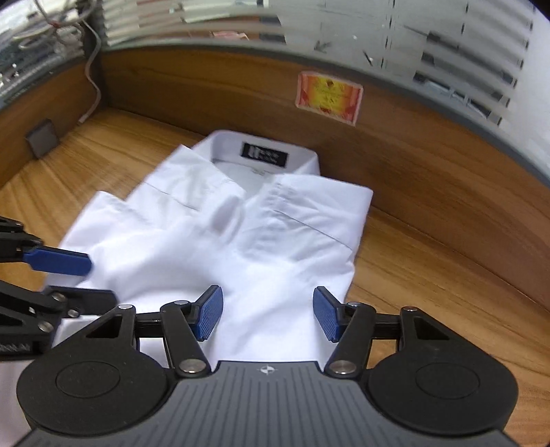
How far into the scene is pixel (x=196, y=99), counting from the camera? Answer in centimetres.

Approximately 29.8 cm.

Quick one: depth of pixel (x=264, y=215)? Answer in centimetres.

Approximately 19.1 cm.

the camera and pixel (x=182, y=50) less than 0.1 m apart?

Nope.

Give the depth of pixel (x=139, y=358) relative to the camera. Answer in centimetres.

Approximately 5.7 cm.

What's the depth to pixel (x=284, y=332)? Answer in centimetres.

Approximately 16.0 cm.

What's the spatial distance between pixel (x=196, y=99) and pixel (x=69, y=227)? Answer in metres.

Approximately 0.224 m.

